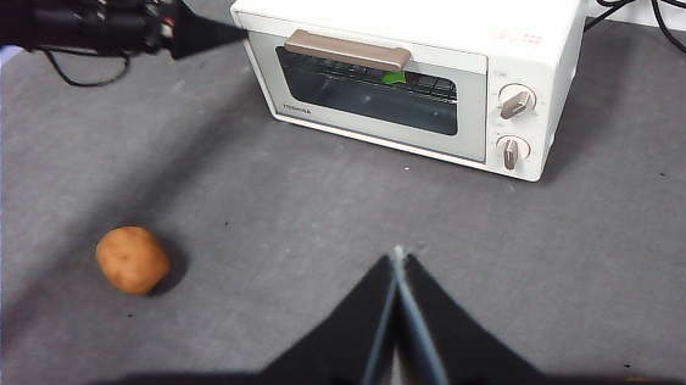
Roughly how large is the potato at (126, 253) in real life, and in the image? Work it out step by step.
Physical span ~ 7.8 cm
Opposite edges: (108, 233), (155, 284)
Span in the image = sqrt((155 - 108)**2 + (284 - 233)**2) = 69 px
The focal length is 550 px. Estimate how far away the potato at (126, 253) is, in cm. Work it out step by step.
Distance = focal length * physical span / span in the image = 550 * 7.8 / 69 = 62.2 cm
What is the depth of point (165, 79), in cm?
85.2
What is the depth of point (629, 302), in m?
0.559
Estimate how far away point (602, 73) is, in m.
0.777
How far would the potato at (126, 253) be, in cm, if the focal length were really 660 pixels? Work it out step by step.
Distance = focal length * physical span / span in the image = 660 * 7.8 / 69 = 74.6 cm
